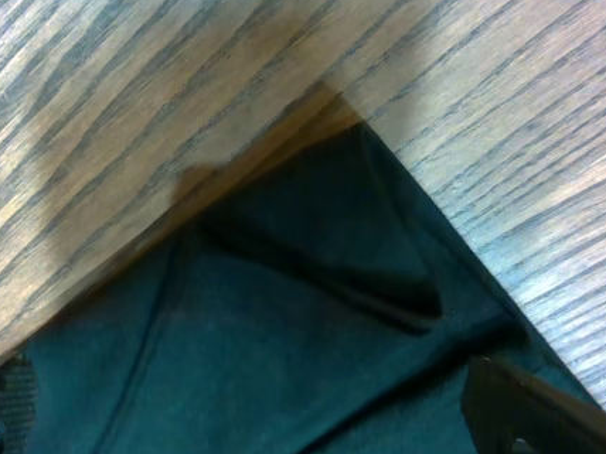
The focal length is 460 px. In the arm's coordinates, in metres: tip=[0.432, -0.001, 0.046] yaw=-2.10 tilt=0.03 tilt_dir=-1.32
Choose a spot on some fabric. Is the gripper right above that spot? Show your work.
Fabric: pixel (271, 348)
Going straight down, the gripper lands at: (246, 257)
Error right in the picture ≈ 0.008 m
Error up in the picture ≈ -0.035 m
Picture right, in the arm's axes = (cos(yaw), sin(yaw)) = (cos(-2.10), sin(-2.10)) = (-0.505, -0.863)
Picture up, in the arm's axes = (-sin(yaw), cos(yaw)) = (0.863, -0.505)
Move = error right · picture right + error up · picture up = 0.008 · (-0.505, -0.863) + (-0.035) · (0.863, -0.505) = (-0.034, 0.011) m
New position = tip + move = (0.432, -0.001) + (-0.034, 0.011) = (0.398, 0.010) m
Length of the move = √((-0.034)² + 0.011²) = 0.036 m
Lined up (within 0.02 m)? 0.036 ≥ 0.02, so no
